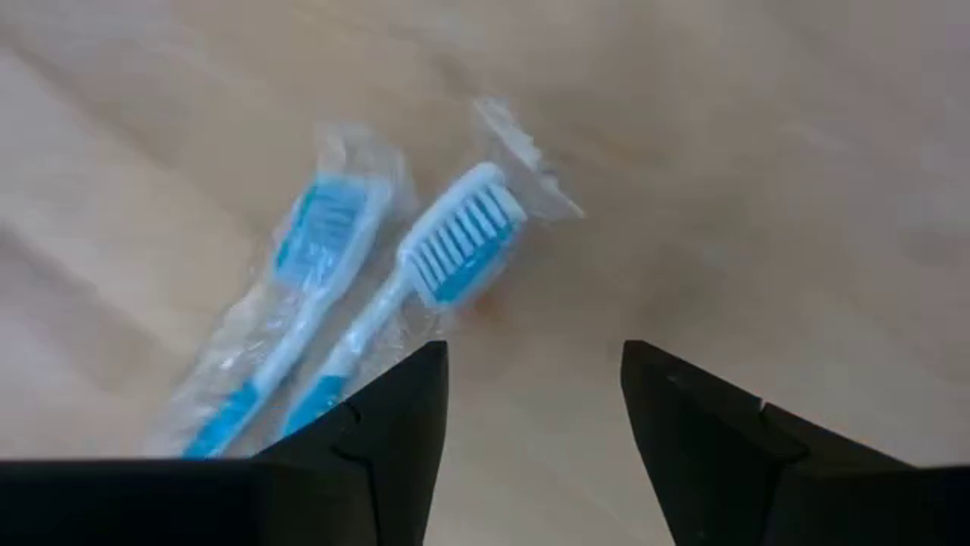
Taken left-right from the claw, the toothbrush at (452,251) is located 2 cm left.
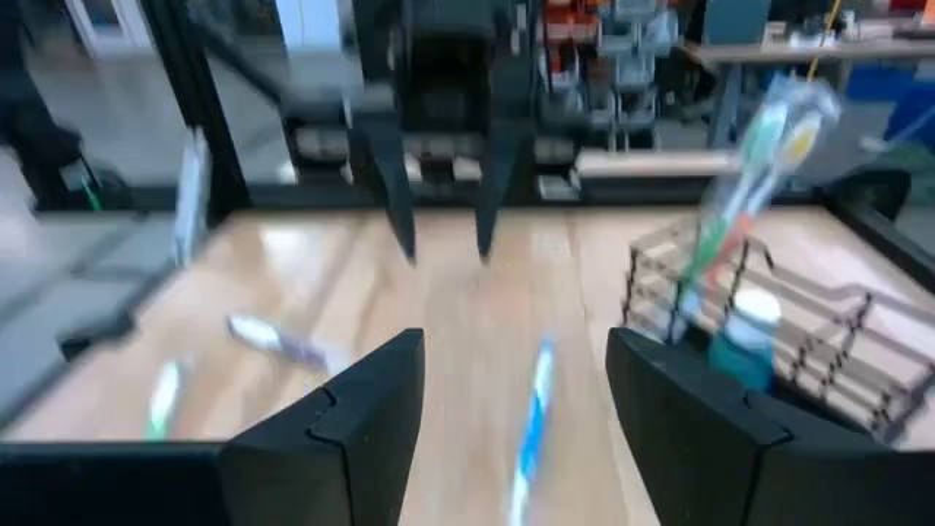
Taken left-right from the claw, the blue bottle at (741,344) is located 14 cm right.
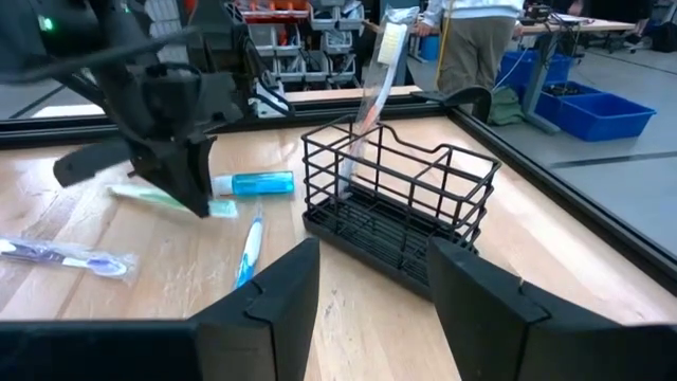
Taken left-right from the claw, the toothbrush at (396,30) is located 3 cm right.
